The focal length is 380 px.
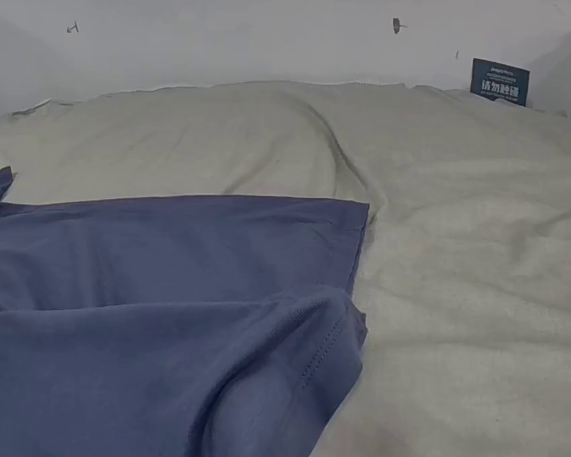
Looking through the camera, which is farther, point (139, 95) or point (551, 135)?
point (139, 95)

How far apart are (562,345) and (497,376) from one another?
6.8 centimetres

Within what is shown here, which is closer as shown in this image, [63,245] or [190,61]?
[63,245]

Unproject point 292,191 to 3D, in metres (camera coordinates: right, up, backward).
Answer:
(0.008, 0.037, -0.387)

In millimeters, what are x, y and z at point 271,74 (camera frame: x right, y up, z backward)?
(-31, 459, -1104)

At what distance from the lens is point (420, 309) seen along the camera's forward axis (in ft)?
0.80

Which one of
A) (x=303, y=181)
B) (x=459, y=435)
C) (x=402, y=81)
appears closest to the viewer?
(x=459, y=435)

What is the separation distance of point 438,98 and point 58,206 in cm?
80.2

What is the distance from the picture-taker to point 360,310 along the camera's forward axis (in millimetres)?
243

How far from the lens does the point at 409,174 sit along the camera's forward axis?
1.395 feet

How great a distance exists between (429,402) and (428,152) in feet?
1.25

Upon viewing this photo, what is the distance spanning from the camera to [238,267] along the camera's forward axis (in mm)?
261

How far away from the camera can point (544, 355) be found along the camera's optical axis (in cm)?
20.7

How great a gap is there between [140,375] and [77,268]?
131mm

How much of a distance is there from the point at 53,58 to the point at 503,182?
1380 mm

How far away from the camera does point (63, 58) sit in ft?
3.72

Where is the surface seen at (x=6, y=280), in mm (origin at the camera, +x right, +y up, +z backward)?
(-219, -29, -249)

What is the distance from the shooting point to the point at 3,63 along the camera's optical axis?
3.761 feet

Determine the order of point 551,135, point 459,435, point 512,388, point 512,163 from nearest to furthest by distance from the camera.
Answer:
point 459,435 → point 512,388 → point 512,163 → point 551,135

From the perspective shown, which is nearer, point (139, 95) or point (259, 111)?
point (259, 111)

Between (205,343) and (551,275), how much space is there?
11.24 inches

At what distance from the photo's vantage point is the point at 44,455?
0.14 meters

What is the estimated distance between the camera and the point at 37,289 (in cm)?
24.3
